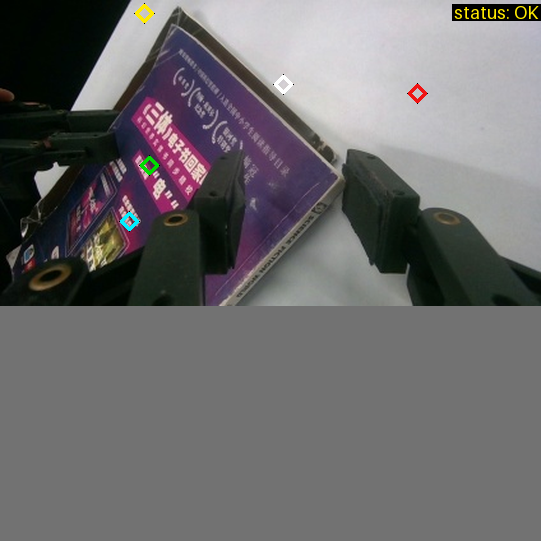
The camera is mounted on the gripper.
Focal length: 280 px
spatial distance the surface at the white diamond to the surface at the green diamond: 10.5 centimetres
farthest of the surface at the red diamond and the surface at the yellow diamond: the surface at the yellow diamond
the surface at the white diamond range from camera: 15.5 centimetres
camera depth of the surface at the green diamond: 18.7 centimetres
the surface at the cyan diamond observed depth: 18.2 centimetres
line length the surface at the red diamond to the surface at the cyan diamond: 18.1 centimetres
